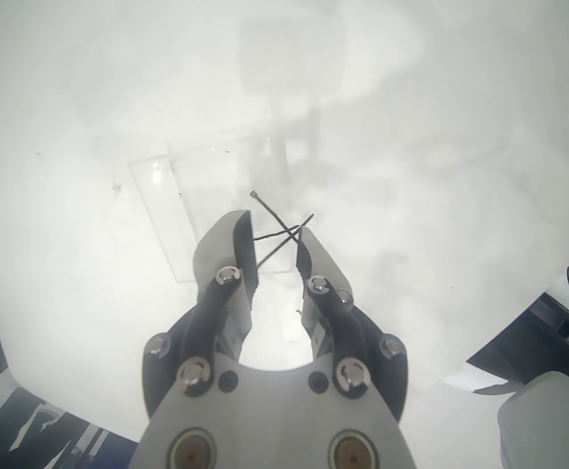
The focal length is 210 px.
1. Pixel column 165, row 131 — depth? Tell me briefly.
About 16.0 centimetres from the camera.
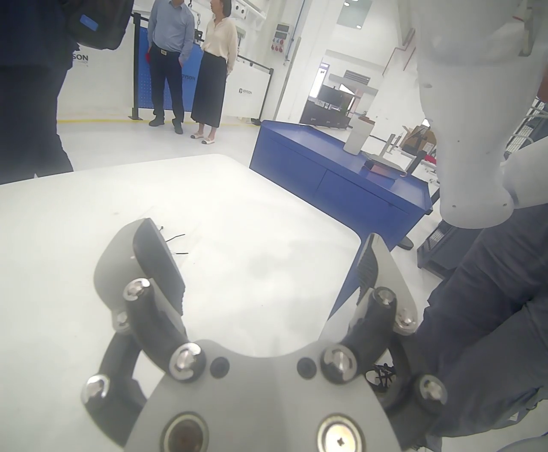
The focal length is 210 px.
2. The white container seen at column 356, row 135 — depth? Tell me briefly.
About 86.6 centimetres from the camera.
